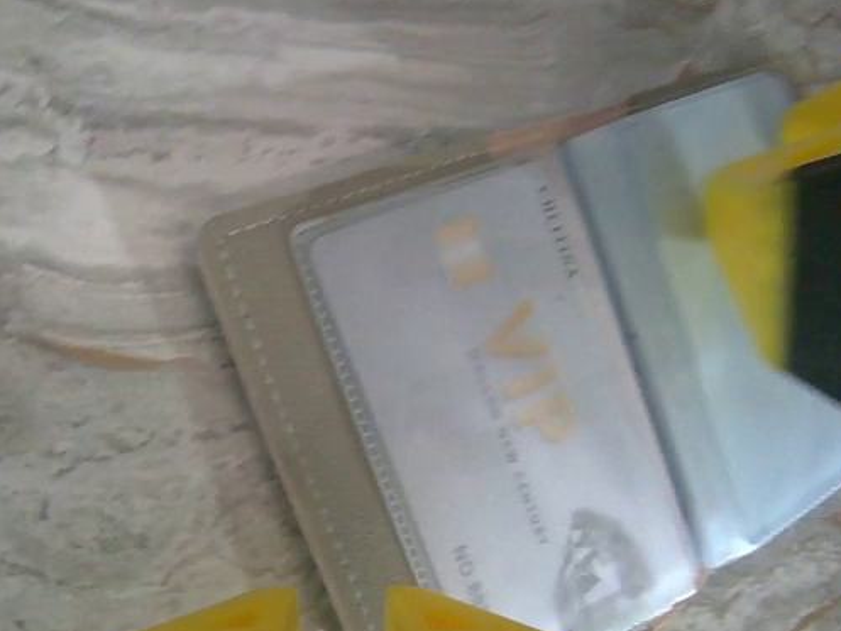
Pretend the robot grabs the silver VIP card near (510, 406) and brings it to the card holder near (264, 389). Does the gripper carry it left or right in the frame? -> Left
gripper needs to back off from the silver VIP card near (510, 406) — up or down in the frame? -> Down
